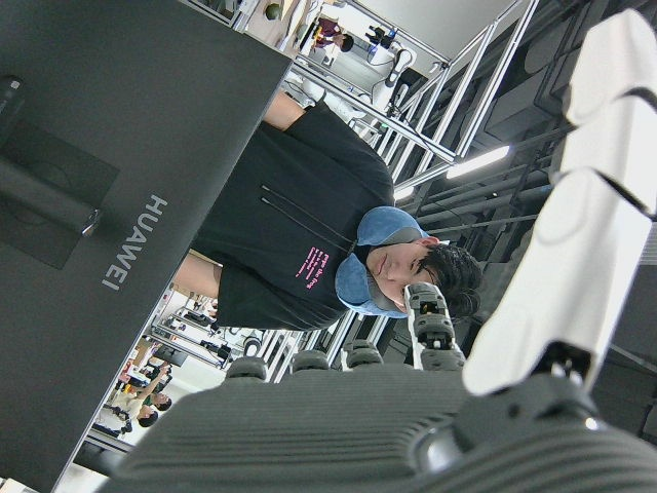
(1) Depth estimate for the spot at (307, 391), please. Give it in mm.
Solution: 97 millimetres.
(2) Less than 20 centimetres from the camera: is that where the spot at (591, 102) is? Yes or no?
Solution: Yes.
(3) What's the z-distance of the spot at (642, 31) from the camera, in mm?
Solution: 95 millimetres.
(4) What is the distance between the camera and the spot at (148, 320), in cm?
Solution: 50.5 centimetres.
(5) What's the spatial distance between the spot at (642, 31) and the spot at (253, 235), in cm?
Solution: 106.6 centimetres.
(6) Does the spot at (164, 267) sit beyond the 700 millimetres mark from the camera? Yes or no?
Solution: No.
